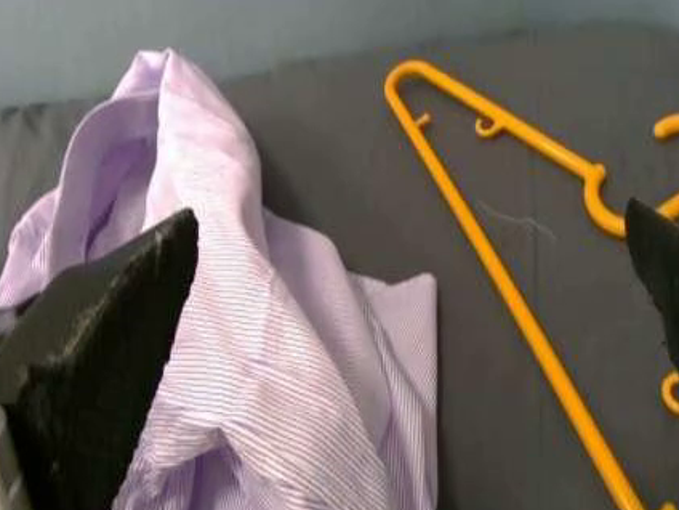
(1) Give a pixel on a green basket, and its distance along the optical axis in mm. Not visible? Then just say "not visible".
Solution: not visible
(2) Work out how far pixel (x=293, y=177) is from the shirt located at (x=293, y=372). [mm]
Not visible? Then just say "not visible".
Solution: 282
